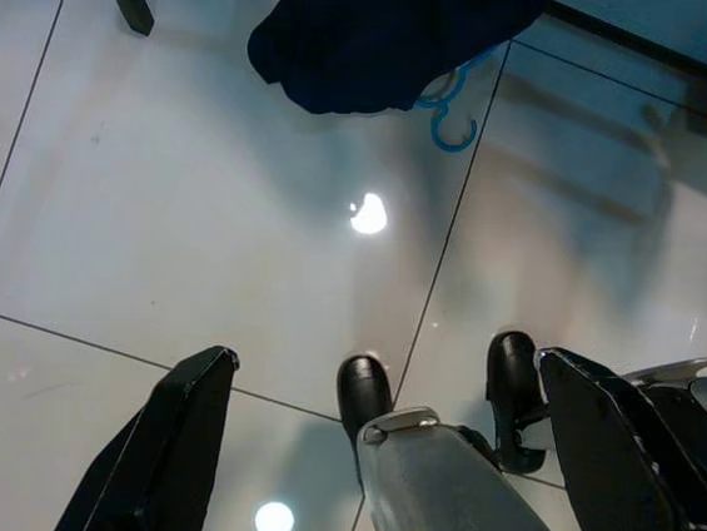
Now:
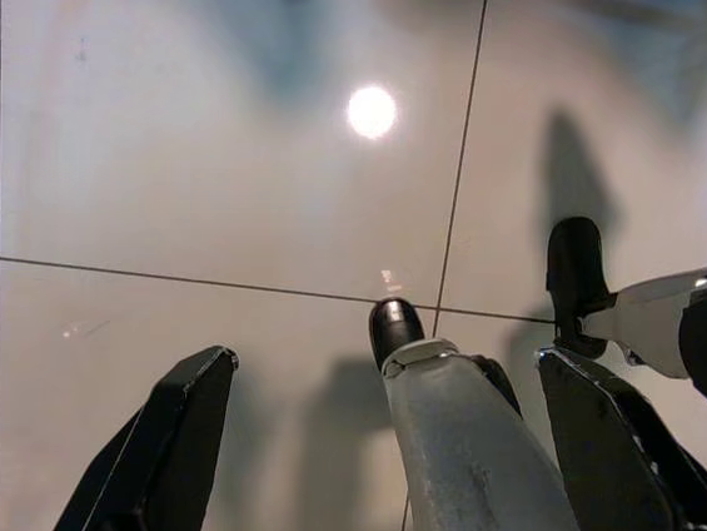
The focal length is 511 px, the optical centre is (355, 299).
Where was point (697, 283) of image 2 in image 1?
hidden
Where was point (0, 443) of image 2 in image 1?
out of view
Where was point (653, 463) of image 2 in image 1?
on the gripper
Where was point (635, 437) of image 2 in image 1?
on the gripper
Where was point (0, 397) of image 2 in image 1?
out of view
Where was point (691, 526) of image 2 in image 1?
on the gripper
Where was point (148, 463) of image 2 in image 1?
on the gripper
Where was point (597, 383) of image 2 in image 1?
on the gripper
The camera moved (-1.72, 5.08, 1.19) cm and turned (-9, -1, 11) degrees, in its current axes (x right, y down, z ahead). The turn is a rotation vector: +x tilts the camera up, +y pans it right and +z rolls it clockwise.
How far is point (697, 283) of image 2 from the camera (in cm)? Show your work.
Same point in image 1: hidden, so can't triangulate
Depth by eye ≈ 39.6 cm
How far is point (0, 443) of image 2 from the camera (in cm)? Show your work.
Same point in image 1: out of view, so can't triangulate
Depth by eye ≈ 65.5 cm
